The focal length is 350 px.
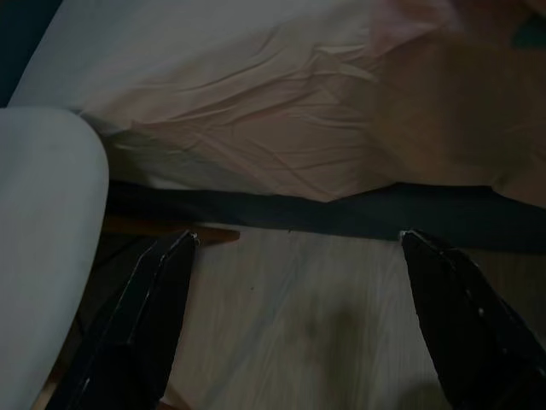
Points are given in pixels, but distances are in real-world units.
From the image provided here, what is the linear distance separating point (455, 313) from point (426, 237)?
2.4 centimetres

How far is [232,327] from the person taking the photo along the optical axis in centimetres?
65.8

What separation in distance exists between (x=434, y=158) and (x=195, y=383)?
0.570 m

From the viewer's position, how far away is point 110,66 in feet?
1.410

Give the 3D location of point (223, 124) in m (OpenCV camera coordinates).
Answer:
(-0.057, -0.085, 0.369)

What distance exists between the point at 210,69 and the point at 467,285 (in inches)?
12.13

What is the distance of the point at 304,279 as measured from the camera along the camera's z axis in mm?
641

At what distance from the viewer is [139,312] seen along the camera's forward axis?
0.070m

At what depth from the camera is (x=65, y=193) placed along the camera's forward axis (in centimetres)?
41.1

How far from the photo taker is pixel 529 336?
6.6 cm

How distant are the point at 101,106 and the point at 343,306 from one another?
1.559 ft

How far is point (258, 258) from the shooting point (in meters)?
0.698

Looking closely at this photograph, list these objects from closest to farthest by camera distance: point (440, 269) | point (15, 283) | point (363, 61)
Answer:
point (440, 269), point (363, 61), point (15, 283)

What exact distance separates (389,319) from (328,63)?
441mm

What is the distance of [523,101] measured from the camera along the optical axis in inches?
9.30

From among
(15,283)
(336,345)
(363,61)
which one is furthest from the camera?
(336,345)

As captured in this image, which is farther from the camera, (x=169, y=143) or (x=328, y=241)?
(x=328, y=241)

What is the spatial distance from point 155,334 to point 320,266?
58.1cm

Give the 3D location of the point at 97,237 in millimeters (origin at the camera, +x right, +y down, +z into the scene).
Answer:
(-213, 38, 410)

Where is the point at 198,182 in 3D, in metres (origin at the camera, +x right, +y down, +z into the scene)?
(-0.117, -0.033, 0.513)

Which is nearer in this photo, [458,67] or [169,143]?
[458,67]

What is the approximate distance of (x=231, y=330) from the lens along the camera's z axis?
656 millimetres

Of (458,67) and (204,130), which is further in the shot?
(204,130)
